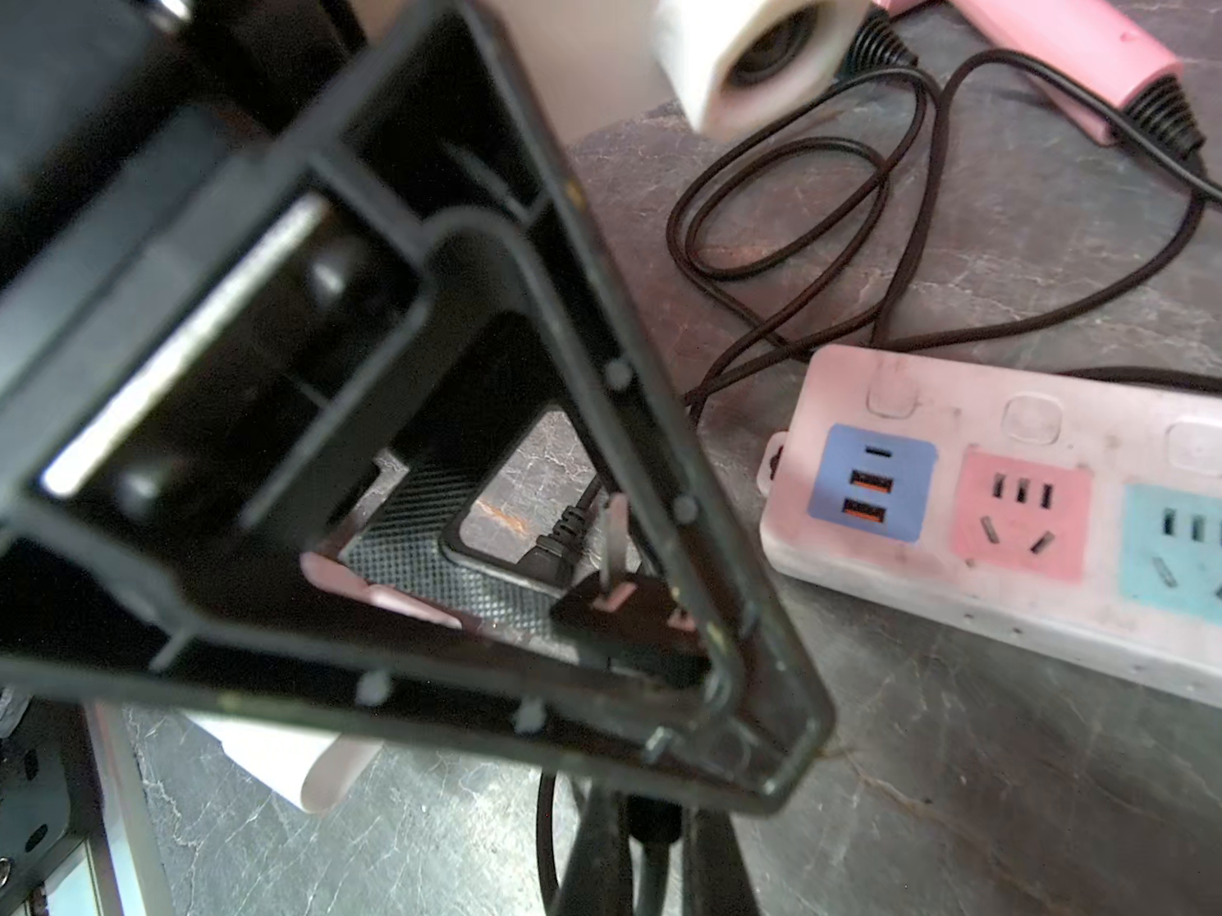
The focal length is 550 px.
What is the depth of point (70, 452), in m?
0.041
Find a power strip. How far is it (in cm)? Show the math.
Pixel: (1106, 524)
Edge pixels: (1102, 671), (1142, 389)
Apparent size = sqrt((1142 - 1102)^2 + (671 - 389)^2) = 285 px
Physical size: about 8.0 cm
Distance = focal length * physical size / apparent size = 550 * 8.0 / 285 = 15.4 cm
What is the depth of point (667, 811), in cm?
8.4
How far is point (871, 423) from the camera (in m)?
0.188
